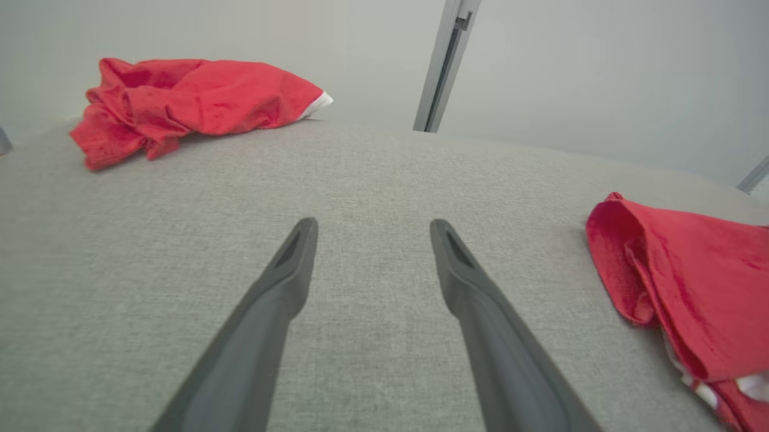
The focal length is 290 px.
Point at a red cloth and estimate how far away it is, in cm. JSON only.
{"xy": [161, 99], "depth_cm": 25.1}
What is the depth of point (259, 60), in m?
0.602
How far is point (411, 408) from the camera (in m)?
0.137
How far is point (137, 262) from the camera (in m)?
0.172
